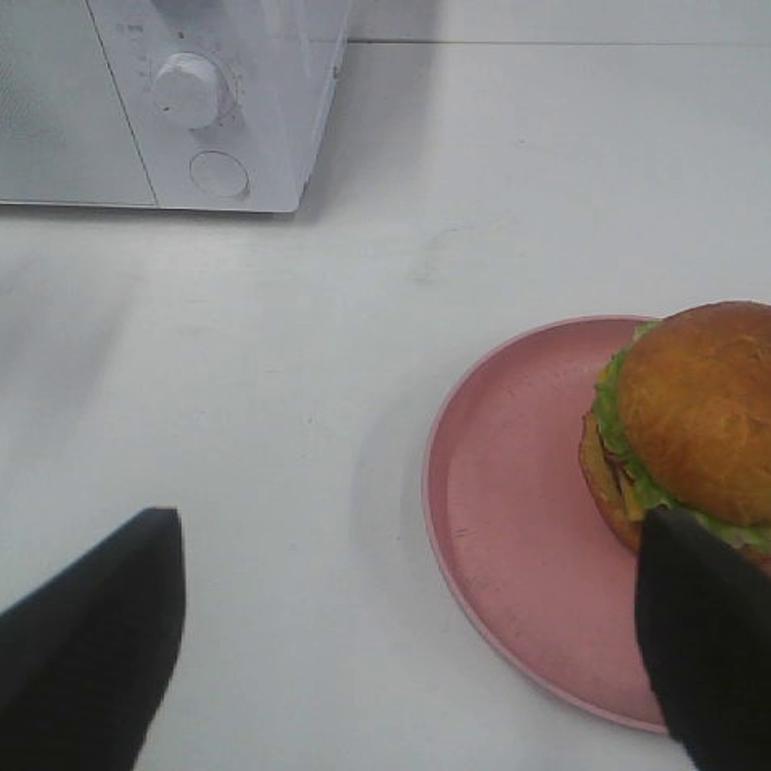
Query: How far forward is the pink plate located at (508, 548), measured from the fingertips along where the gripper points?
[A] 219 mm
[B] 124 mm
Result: A
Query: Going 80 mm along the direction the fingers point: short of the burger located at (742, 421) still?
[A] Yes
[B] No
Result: A
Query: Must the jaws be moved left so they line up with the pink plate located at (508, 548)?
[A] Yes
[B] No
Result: B
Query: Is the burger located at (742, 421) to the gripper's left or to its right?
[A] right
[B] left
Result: A
